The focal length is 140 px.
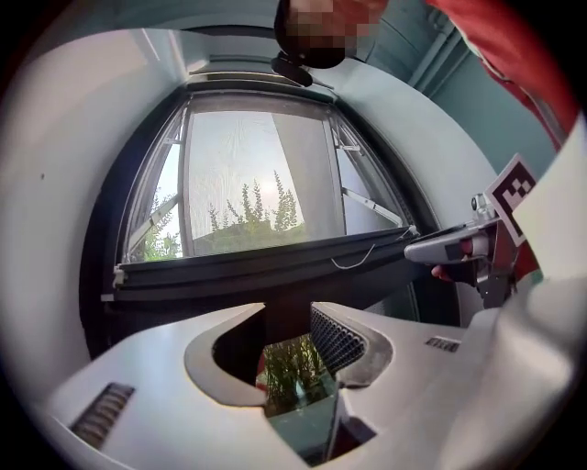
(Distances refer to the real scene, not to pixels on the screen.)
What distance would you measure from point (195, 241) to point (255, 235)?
23.1cm

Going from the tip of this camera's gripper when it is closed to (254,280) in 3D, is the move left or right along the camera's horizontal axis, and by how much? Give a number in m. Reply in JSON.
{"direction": "left", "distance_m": 0.056}

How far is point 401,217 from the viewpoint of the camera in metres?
0.358

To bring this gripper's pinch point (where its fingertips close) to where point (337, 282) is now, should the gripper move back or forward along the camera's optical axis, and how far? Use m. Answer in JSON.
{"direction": "forward", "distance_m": 0.088}

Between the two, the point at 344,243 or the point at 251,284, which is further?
the point at 344,243

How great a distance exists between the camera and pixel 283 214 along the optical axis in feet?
1.889

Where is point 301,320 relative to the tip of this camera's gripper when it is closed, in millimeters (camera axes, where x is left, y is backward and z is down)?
(-3, -60, 61)

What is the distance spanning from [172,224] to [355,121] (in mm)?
820

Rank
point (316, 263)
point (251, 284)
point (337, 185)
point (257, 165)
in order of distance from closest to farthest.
point (251, 284)
point (316, 263)
point (257, 165)
point (337, 185)

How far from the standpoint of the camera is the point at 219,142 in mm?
464

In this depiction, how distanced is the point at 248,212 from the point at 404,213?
21.17 inches

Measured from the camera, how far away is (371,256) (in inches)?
8.95

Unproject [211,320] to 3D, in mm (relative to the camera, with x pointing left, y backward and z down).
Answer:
(45, -63, 47)

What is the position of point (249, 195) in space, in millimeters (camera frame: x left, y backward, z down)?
(173, -520, -160)

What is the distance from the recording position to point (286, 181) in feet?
1.873

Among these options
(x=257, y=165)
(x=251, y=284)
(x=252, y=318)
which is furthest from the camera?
(x=257, y=165)

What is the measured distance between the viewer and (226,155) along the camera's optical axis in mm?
478

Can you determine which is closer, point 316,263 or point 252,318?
point 252,318

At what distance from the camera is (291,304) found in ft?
0.559

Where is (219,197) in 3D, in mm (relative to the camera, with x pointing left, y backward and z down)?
(278, -482, -144)

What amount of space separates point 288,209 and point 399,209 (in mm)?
410

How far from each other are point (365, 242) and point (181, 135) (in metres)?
0.690

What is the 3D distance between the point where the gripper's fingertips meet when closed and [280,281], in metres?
0.067

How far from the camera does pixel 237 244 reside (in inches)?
20.39

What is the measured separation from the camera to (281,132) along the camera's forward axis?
55.1 centimetres

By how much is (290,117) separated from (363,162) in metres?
0.422

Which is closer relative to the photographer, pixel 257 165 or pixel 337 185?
pixel 257 165
